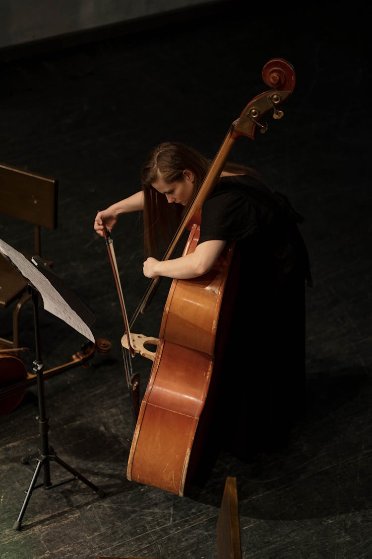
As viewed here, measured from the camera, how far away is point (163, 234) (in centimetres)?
582

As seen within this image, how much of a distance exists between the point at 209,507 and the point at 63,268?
2.54 m

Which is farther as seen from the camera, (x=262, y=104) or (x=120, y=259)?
(x=120, y=259)

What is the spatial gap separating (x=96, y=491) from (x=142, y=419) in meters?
0.51

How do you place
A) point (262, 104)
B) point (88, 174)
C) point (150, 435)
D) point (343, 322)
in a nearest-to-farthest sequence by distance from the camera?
point (262, 104)
point (150, 435)
point (343, 322)
point (88, 174)

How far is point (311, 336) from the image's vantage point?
7.47 metres

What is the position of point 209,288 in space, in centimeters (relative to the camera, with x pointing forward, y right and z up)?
(521, 8, -3)

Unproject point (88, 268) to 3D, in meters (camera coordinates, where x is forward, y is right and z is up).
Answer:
(8.16, -0.53, 0.06)

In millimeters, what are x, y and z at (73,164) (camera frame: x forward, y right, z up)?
(9594, -711, 725)

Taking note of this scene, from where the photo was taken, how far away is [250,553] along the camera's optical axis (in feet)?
18.3

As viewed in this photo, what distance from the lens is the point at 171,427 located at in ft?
18.3

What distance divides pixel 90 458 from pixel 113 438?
20 cm

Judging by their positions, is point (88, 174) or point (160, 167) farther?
point (88, 174)

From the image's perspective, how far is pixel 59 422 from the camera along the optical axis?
21.6 feet

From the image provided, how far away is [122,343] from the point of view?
5.92 m

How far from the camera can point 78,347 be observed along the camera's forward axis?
7.30 metres

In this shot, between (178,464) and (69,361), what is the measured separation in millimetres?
1600

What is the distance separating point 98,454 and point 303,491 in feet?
2.89

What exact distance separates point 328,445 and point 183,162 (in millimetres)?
1745

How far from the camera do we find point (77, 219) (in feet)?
28.7

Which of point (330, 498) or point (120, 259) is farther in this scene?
point (120, 259)

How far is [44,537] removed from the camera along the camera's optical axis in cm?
564

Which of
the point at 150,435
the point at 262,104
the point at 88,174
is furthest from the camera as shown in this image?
the point at 88,174
